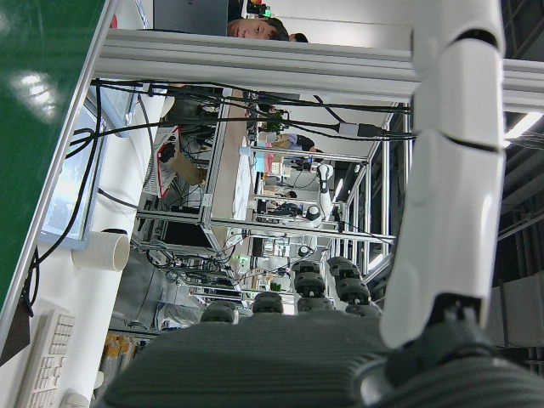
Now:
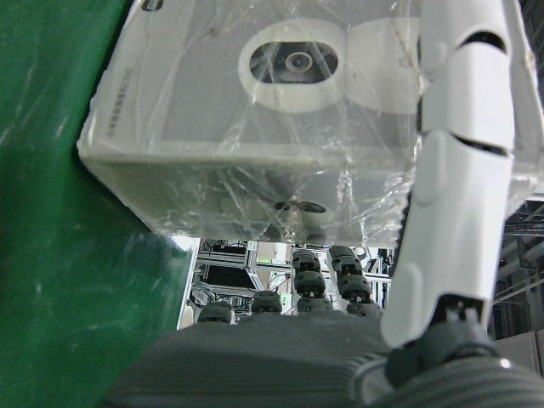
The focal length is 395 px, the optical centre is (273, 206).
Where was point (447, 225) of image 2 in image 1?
moved
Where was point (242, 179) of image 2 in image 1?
out of view
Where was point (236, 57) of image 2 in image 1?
out of view
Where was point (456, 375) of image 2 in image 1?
on the gripper
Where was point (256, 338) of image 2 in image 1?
on the gripper
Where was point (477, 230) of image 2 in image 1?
moved
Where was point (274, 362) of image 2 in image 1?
on the gripper
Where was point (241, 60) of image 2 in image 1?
out of view
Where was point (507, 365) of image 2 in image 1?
on the gripper
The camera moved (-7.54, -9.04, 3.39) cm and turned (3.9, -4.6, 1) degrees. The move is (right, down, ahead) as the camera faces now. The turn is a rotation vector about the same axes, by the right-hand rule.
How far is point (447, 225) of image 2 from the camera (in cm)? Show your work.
Match in image 1: it moved, so can't triangulate
Depth by eye ≈ 7.0 cm
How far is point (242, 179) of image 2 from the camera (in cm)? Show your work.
Match in image 1: out of view, so can't triangulate
Depth by eye ≈ 12.1 cm
